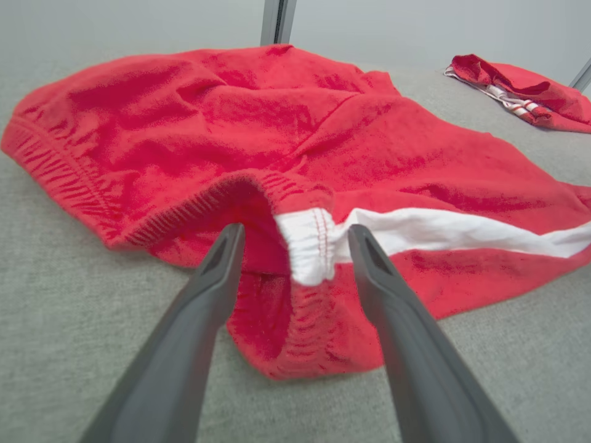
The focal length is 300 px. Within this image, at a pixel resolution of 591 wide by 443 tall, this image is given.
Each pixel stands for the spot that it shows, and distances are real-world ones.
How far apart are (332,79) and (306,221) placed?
168 millimetres

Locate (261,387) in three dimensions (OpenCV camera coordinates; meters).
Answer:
(-0.013, 0.065, 0.120)

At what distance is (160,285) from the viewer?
0.136m

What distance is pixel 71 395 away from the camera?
4.22 inches

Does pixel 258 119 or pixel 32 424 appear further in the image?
pixel 258 119

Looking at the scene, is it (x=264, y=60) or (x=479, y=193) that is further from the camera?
(x=264, y=60)

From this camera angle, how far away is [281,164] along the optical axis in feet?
0.551

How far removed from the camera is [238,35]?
61.3cm

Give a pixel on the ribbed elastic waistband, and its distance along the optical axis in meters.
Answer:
(68,179), 0.133 meters

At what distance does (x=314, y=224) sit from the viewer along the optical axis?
0.098 metres

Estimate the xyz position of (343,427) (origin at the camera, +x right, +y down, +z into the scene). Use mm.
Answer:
(19, 81, 118)

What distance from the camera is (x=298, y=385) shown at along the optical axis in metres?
0.123

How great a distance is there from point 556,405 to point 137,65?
0.267m

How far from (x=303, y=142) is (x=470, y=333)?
136 millimetres

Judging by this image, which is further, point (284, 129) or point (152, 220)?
point (284, 129)

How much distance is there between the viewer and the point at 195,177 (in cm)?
16.0

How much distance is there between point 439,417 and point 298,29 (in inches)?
29.01

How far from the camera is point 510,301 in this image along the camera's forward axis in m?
0.170
